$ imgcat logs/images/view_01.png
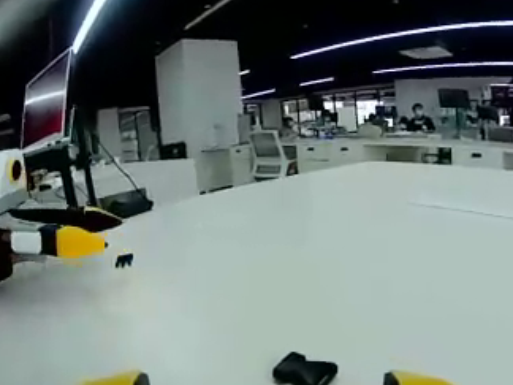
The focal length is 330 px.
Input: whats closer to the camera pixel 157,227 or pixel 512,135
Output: Pixel 157,227.
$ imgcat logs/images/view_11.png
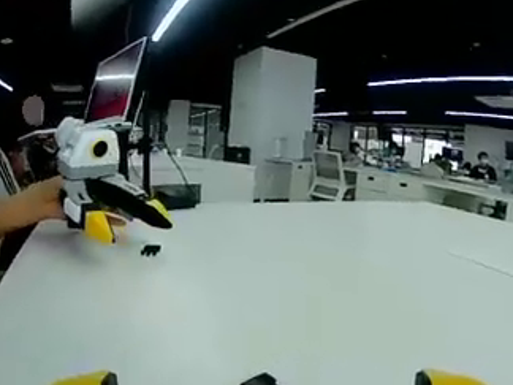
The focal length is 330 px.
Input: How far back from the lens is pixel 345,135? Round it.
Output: Approximately 596cm.
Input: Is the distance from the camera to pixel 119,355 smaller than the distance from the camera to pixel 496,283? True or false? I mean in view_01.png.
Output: True.
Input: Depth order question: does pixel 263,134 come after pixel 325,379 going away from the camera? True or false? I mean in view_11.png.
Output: True.
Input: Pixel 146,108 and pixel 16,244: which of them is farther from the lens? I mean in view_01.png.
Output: Pixel 146,108.
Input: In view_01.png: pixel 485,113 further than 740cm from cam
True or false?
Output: False.
